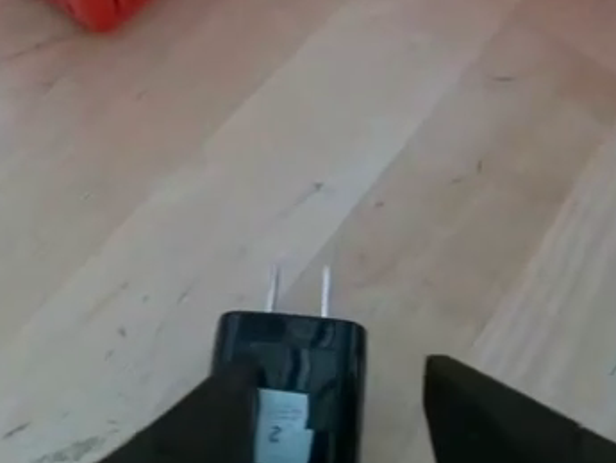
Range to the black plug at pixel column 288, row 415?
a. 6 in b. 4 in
b. 4 in

